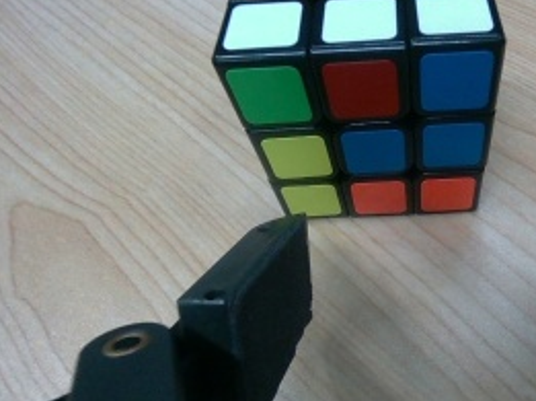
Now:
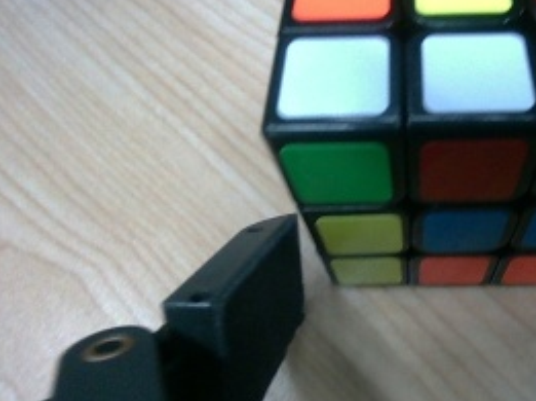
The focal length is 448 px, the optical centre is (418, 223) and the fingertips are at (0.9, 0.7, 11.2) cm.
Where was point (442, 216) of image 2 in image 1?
[354, 134]
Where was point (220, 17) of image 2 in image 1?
[202, 27]
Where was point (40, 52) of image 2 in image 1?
[52, 59]
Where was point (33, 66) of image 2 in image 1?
[46, 70]
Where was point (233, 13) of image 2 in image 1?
[212, 23]
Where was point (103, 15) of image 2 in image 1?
[105, 30]
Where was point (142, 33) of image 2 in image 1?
[137, 42]
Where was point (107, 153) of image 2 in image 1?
[107, 132]
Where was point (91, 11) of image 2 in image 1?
[95, 27]
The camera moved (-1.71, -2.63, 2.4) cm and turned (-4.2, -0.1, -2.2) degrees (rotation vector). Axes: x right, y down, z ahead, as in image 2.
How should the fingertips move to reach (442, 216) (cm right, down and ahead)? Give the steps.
Match in image 1: (354, 134)
Lens distortion: small
Corrected for the turn = (354, 134) rotated by (4.2, 0.1, 2.2) degrees = (358, 97)
Shift in y = 97 - 216 = -119 px
Pixels from centre = 97 - 223 = -126 px
Depth = (focal length × move down - pixels from centre × move ahead) / shift = (448 × (-2.63) - (-126) × 2.4) / (-119) = (-1178.24 - (-302.4)) / (-119) = -875.84 / (-119) = 7.4 cm
Right of the camera = (x - centre x) × depth / focal length = (442 - 418) × 7.4 / 448 = 0.4 cm
Down from the camera = (y - centre y) × depth / focal length = (216 - 223) × 7.4 / 448 = -0.1 cm
From the fingertips = (right, down, depth) - fingertips = (0.4, -0.1, 7.4) - (0.9, 0.7, 11.2) = (-0.5, -0.8, -3.8) cm
Between the fingers? no
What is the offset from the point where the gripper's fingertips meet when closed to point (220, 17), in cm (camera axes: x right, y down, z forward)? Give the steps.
Match in image 1: (202, 27)
Lens distortion: small
Corrected for the turn = (202, 27) rotated by (4.2, 0.1, 2.2) degrees = (204, -22)
Shift in y = -22 - 17 = -39 px
Pixels from centre = -22 - 223 = -245 px
Depth = (focal length × move down - pixels from centre × move ahead) / shift = (448 × (-2.63) - (-245) × 2.4) / (-39) = (-1178.24 - (-588)) / (-39) = -590.24 / (-39) = 15.1 cm
Right of the camera = (x - centre x) × depth / focal length = (220 - 418) × 15.1 / 448 = -6.7 cm
Down from the camera = (y - centre y) × depth / focal length = (17 - 223) × 15.1 / 448 = -6.9 cm
From the fingertips = (right, down, depth) - fingertips = (-6.7, -6.9, 15.1) - (0.9, 0.7, 11.2) = (-7.6, -7.6, 3.9) cm
Between the fingers? no
